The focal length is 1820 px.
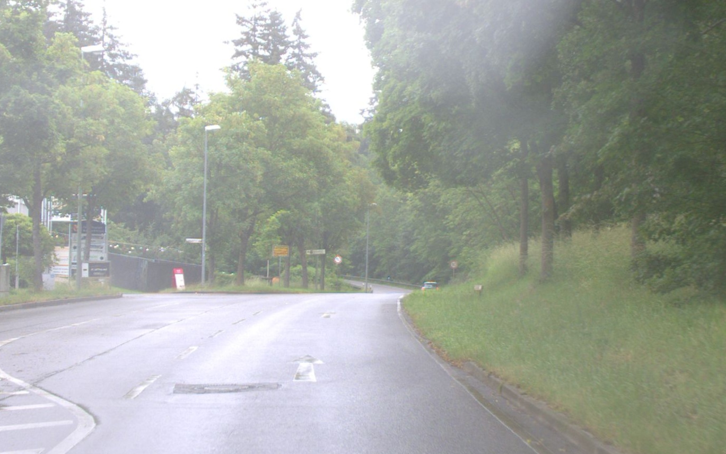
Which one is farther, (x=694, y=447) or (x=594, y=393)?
(x=594, y=393)

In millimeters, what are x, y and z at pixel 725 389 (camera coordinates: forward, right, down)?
(14038, 2796, 1247)

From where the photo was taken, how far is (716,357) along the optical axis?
54.4 feet

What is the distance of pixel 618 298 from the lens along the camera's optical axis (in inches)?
1302

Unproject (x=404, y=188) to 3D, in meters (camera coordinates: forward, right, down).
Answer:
(62.15, 1.42, -1.30)

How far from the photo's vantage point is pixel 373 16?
62199 mm

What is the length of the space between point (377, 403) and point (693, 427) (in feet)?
19.9

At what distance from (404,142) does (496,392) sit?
42204 mm

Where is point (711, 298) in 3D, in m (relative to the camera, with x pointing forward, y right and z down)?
(22.39, 4.28, 0.87)

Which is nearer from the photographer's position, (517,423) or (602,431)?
(602,431)

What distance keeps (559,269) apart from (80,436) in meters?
28.6

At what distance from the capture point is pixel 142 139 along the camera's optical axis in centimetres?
6653

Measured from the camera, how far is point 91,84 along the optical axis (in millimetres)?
48758

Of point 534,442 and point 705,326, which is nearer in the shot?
point 534,442

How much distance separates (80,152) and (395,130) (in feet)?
43.2

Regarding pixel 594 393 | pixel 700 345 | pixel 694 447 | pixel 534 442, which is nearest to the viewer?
pixel 694 447

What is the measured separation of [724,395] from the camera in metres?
14.1

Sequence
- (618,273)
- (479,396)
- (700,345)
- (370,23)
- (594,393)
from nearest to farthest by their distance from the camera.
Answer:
(594,393), (700,345), (479,396), (618,273), (370,23)

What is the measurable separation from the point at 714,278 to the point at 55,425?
8505mm

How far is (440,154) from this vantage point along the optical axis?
196 feet

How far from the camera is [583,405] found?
14.6 metres

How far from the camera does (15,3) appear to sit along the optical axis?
41.4m

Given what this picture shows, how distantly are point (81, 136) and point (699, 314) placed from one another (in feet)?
125
